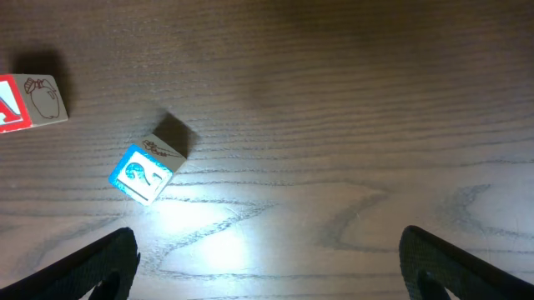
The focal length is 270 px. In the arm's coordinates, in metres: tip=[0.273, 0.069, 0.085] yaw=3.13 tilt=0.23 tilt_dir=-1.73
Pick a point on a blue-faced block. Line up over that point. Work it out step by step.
Blue-faced block: pixel (142, 176)
Spot straight below the gripper: (260, 170)
Offset right in the picture ~ -0.069 m
Offset up in the picture ~ 0.005 m (measured parallel to the ground, though from here the point appears below the landing spot)
Picture right, in the arm's axes = (cos(yaw), sin(yaw)) = (cos(3.13), sin(3.13)) = (-1.000, 0.012)
Picture up, in the arm's axes = (-sin(yaw), cos(yaw)) = (-0.012, -1.000)
Move = offset right * picture right + offset up * picture up = -0.069 * (-1.000, 0.012) + 0.005 * (-0.012, -1.000) = (0.069, -0.006) m
Target = tip + move = (0.273, 0.069) + (0.069, -0.006) = (0.342, 0.063) m
Distance to move = sqrt(0.069**2 + (-0.006)**2) = 0.069 m
Lined up to begin with (within 0.02 m)? 0.069 >= 0.02, so no
